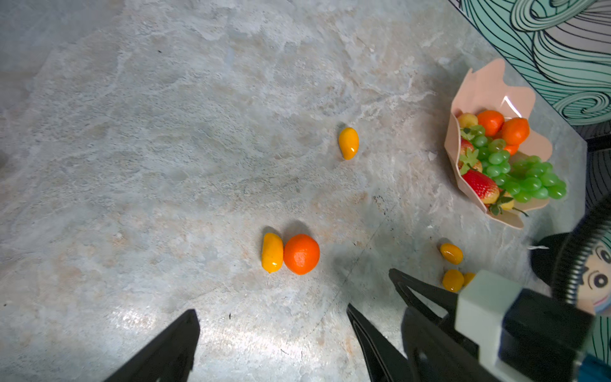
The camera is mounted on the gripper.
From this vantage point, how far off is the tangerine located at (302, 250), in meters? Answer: 0.234 m
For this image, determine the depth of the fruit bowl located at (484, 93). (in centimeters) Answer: 37.6 cm
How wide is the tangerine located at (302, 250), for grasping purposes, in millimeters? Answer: 41 mm
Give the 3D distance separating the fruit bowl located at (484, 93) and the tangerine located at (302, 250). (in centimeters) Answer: 41.8 cm
